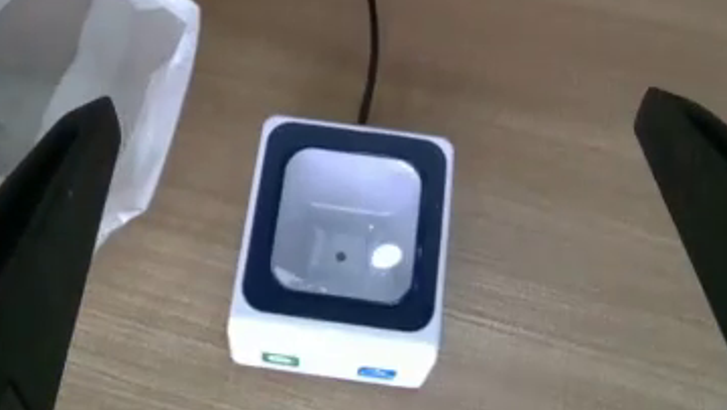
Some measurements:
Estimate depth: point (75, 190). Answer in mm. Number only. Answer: 96
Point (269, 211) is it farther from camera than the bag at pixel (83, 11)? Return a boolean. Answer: false
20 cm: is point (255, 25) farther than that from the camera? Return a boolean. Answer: true
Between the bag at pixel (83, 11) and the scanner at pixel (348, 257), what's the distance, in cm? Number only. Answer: 23
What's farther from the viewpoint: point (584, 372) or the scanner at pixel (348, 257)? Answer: point (584, 372)
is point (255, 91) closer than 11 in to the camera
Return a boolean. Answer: false
